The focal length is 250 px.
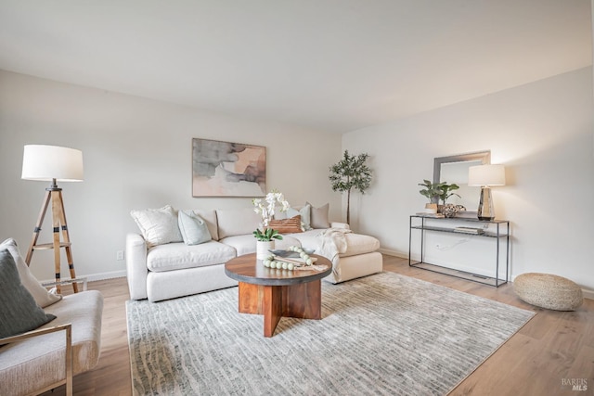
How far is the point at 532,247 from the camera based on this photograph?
10.3 feet

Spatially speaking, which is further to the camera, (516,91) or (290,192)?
(290,192)

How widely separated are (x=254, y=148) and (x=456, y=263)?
3697 millimetres

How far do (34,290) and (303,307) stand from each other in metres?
1.81

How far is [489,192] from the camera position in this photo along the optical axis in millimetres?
3287

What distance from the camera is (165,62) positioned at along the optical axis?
2600 mm

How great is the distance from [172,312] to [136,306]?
1.38 ft

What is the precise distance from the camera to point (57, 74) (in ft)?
9.38

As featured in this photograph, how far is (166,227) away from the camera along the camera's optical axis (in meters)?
3.01

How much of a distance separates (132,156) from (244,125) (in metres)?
1.78

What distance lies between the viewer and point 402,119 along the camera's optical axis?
4.52m

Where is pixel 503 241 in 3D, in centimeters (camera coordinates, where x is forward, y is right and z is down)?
(338, 274, 58)

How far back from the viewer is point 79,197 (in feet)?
10.3

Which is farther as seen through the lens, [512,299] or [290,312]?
[512,299]

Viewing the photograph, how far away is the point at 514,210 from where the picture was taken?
10.7 ft

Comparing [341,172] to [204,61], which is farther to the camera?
[341,172]

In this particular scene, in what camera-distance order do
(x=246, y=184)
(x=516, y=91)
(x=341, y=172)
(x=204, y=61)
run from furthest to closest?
1. (x=341, y=172)
2. (x=246, y=184)
3. (x=516, y=91)
4. (x=204, y=61)

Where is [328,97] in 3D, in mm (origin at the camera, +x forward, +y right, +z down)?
(3572, 436, -1405)

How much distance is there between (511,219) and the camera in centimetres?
330

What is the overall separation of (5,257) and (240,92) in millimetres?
2794

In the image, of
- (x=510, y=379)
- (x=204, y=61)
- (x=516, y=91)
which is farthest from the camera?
(x=516, y=91)

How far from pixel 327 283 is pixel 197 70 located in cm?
285

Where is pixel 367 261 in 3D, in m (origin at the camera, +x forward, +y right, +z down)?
(3.33, 0.92, 0.82)
